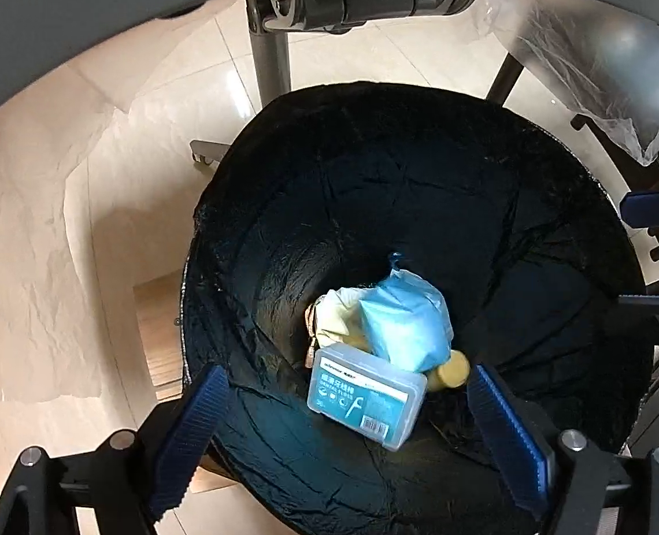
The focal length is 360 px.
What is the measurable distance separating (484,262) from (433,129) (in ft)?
0.337

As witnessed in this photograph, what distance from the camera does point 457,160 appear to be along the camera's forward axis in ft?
0.629

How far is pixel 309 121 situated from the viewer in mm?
161

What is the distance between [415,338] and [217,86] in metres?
1.122

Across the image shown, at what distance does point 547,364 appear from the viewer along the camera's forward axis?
0.190 meters

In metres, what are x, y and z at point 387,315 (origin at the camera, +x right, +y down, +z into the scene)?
(0.037, 0.031, 0.225)

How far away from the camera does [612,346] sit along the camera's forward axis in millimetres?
150

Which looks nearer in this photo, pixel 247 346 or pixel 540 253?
pixel 247 346

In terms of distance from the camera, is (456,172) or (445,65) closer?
(456,172)

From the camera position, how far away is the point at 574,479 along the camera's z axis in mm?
52

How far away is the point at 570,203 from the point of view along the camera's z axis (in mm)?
170

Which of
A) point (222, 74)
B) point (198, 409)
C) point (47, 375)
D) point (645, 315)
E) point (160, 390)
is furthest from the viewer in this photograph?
point (222, 74)

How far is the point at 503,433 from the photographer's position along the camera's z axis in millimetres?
81

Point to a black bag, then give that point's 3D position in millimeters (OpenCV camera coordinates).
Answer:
(291, 190), at (-20, -40, 184)

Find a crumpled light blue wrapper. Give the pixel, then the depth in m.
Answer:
[407,327], 0.224 m

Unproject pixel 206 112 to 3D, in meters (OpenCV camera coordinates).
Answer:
(-0.387, -0.486, 0.988)

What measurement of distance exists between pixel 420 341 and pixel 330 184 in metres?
0.115

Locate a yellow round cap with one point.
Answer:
(450,370)

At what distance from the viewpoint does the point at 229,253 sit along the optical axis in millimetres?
159

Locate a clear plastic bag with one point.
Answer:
[637, 74]

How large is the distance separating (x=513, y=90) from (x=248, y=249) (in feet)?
4.197

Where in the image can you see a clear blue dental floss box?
(361, 401)
